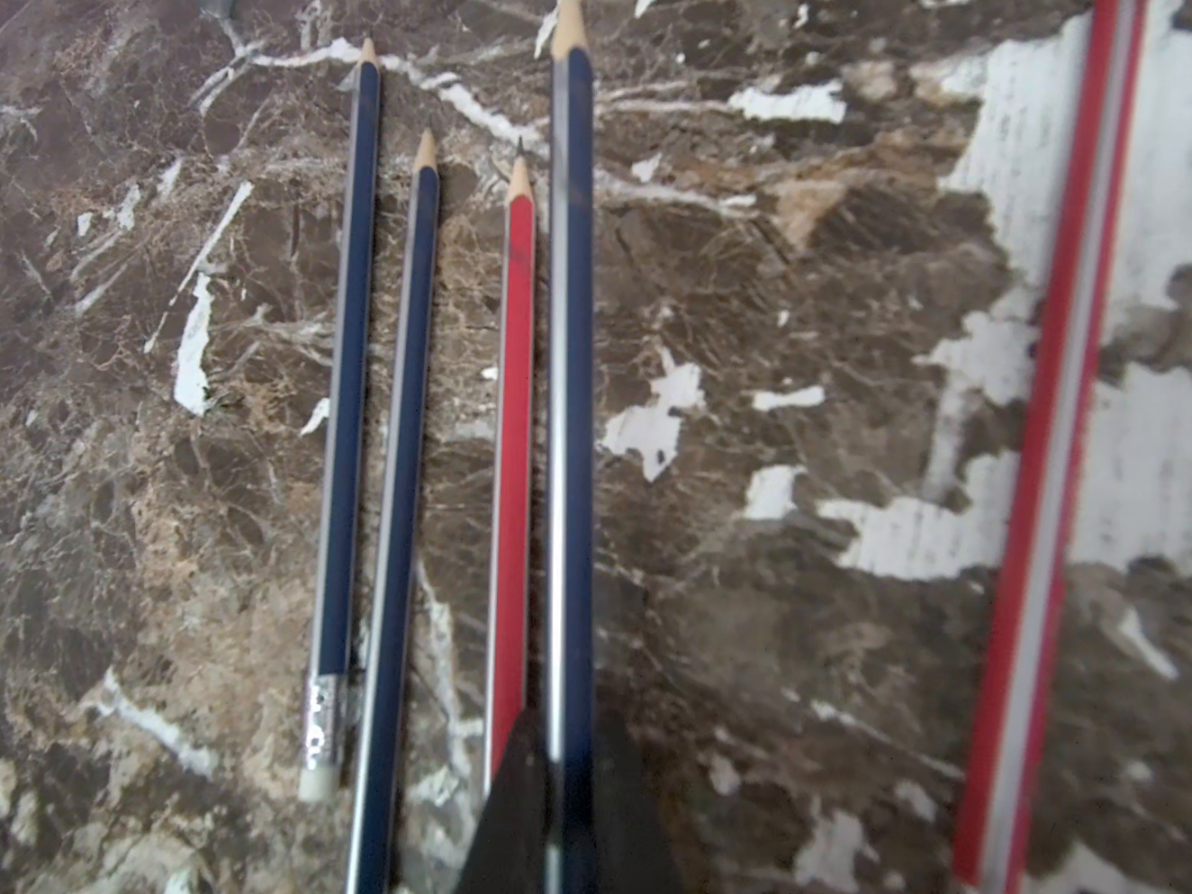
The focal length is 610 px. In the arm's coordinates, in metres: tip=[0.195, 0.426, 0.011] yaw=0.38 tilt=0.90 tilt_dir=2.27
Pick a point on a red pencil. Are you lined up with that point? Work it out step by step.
Red pencil: pixel (1052, 437)
Going straight down, the gripper lands at: (577, 742)
Error right in the image: about 0.074 m
Error up in the image: about 0.039 m
Image right, in the arm's axes = (cos(yaw), sin(yaw)) = (cos(0.38), sin(0.38)) = (0.929, 0.371)
Image up, in the arm's axes = (-sin(yaw), cos(yaw)) = (-0.371, 0.929)
Move = error right * image right + error up * image up = 0.074 * (0.929, 0.371) + 0.039 * (-0.371, 0.929) = (0.054, 0.064) m
New position = tip + move = (0.195, 0.426) + (0.054, 0.064) = (0.249, 0.490) m
Distance to move = sqrt(0.054^2 + 0.064^2) = 0.084 m
Lined up (within 0.02 m)? 0.084 >= 0.02, so no
